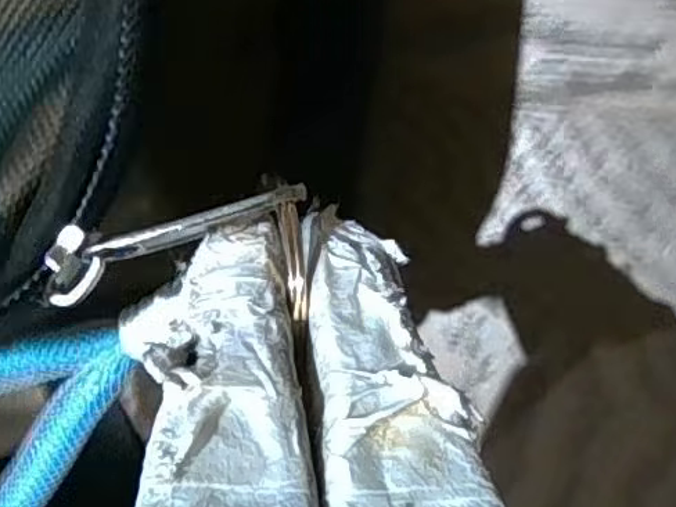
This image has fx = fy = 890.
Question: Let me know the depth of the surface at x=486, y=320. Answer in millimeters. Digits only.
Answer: 257

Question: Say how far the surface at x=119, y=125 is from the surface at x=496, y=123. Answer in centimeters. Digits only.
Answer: 15.1

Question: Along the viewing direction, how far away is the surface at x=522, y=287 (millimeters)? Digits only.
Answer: 254

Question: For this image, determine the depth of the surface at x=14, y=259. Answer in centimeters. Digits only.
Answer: 12.3

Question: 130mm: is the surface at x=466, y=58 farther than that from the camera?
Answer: yes

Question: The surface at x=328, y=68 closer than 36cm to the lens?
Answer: yes

